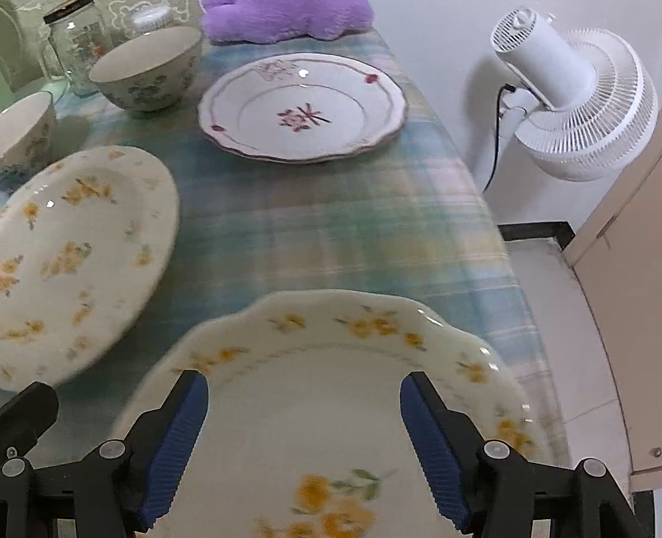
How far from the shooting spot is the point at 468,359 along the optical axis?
0.544ft

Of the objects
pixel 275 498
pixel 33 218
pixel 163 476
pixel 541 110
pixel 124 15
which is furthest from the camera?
pixel 541 110

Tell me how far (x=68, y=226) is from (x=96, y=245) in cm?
4.2

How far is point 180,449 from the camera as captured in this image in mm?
80

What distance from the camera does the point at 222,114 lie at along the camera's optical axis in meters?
0.279

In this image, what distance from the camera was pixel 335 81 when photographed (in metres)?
0.319

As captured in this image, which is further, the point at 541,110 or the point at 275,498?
the point at 541,110

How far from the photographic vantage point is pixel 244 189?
0.259 meters

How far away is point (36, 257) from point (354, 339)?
0.827ft

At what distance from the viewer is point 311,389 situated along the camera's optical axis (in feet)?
0.584

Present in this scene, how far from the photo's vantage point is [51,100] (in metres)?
0.240

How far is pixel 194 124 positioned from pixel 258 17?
194 mm

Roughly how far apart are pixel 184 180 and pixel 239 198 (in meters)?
0.055

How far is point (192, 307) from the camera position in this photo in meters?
0.208

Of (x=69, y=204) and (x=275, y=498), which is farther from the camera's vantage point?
(x=69, y=204)

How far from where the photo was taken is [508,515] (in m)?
0.052

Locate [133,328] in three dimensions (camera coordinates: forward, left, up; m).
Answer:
(0.199, 0.123, -0.036)

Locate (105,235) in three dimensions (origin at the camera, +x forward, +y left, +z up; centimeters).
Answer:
(22.6, 16.4, 2.6)

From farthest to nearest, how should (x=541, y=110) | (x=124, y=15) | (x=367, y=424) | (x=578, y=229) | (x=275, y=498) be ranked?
(x=578, y=229) → (x=541, y=110) → (x=124, y=15) → (x=367, y=424) → (x=275, y=498)

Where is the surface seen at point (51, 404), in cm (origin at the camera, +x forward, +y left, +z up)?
(10.1, 10.7, -5.2)

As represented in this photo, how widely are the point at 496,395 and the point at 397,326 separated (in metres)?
0.062

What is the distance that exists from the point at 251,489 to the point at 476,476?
12.8 centimetres

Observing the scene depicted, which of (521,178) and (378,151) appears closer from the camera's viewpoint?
(378,151)
